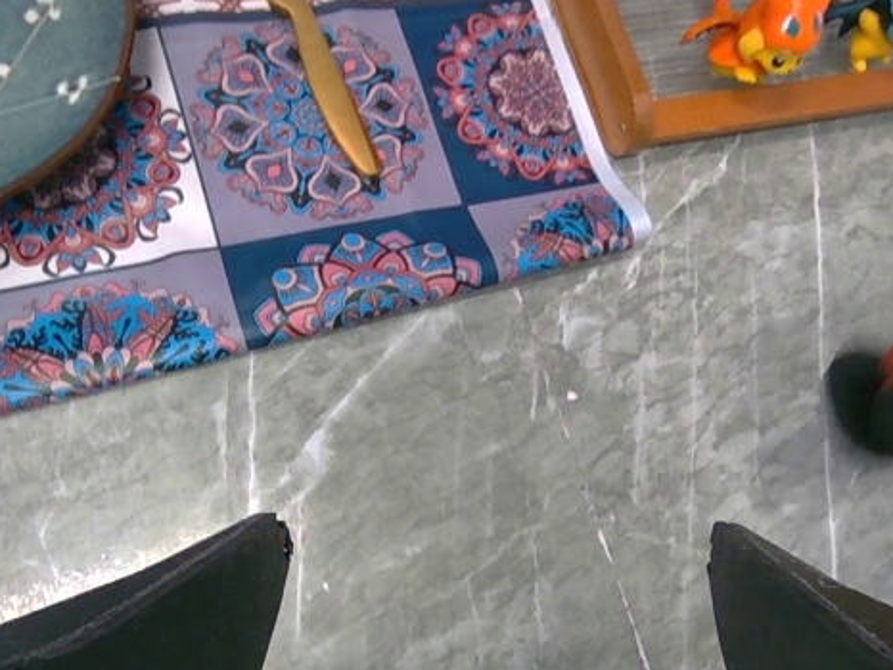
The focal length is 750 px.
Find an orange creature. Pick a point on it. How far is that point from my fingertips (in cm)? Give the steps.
Where the fingertips would meet: at (496, 536), depth ≈ 14.9 cm
Orange creature: at (765, 41), depth ≈ 35.3 cm
Forward = object depth − fingertip depth = 35.3 − 14.9 = 20.4 cm
Right of the fingertips ≈ 11.9 cm
Down from the fingertips ≈ -21.0 cm
Straight-line distance = √(forward² + right² + down²) = √(20.4² + 11.9² + (-21.0)²) = 31.6 cm
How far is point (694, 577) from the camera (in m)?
0.358
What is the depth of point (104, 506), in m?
0.305
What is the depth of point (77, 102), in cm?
31.5
